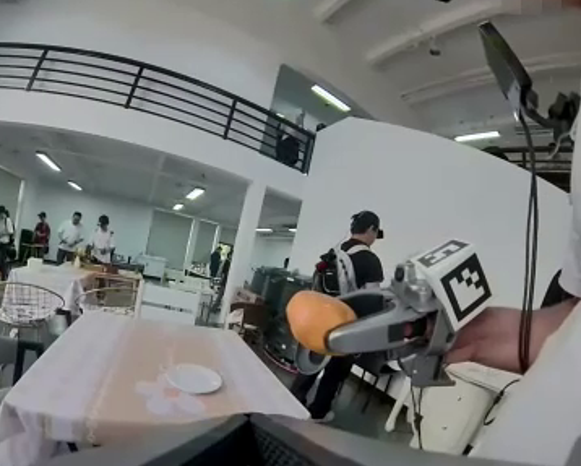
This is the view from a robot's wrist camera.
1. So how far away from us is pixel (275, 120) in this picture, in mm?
4444
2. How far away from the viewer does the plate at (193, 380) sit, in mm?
531
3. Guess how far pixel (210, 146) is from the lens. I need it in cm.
353.8
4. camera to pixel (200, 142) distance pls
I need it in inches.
136.1
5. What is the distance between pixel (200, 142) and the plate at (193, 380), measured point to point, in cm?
355.6
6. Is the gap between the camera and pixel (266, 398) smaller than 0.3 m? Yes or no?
No
